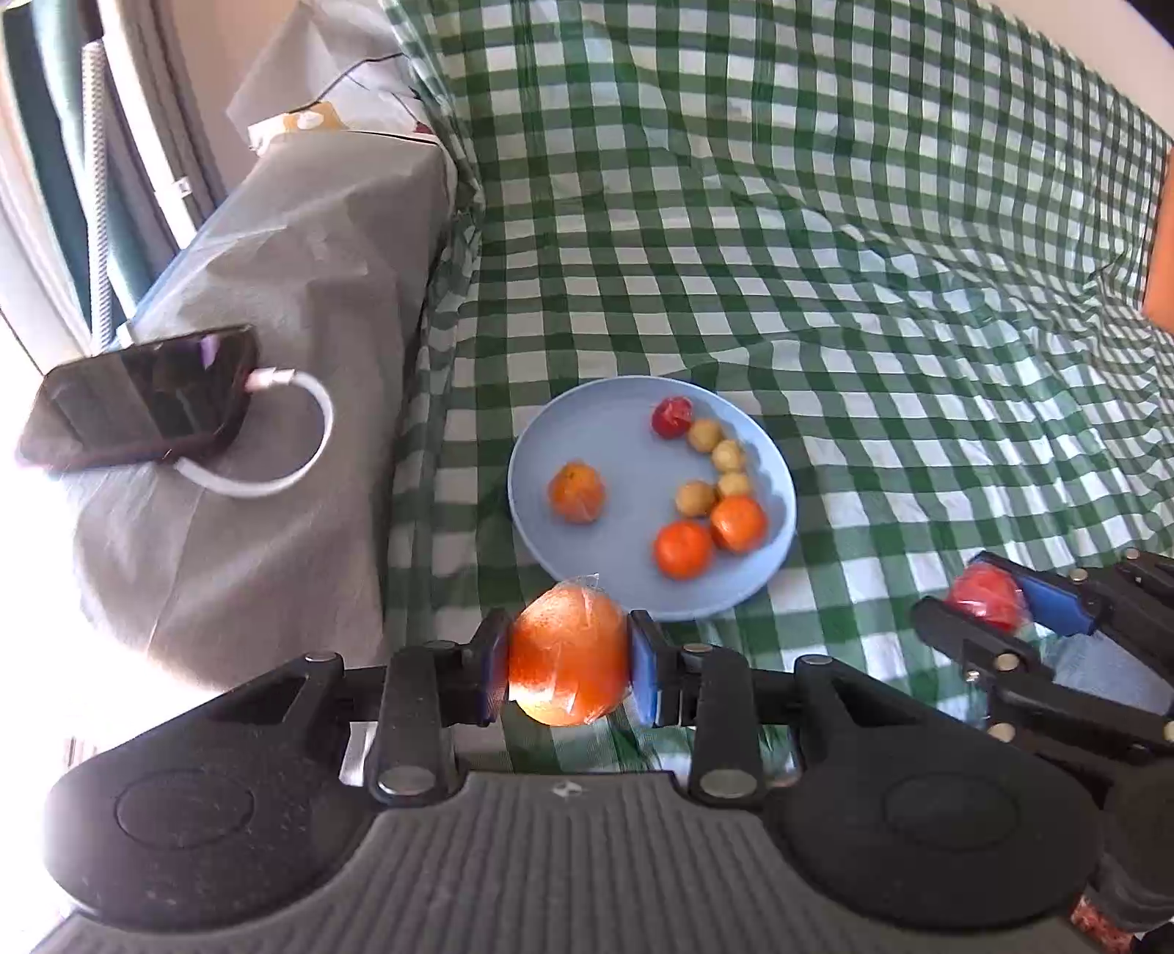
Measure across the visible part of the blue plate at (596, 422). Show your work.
True size: about 19.9 cm
Edges: (520, 437), (787, 552)
Size in the image = sqrt((787 - 520)^2 + (552 - 437)^2) = 291 px
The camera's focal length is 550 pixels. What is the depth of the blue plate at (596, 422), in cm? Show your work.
Depth = focal length * true size / size in the image = 550 * 19.9 / 291 = 37.6 cm
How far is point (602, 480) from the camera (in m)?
0.357
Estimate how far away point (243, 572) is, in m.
0.199
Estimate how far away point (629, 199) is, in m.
0.585
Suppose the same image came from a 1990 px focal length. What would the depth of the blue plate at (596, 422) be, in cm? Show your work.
Depth = focal length * true size / size in the image = 1990 * 19.9 / 291 = 136.1 cm
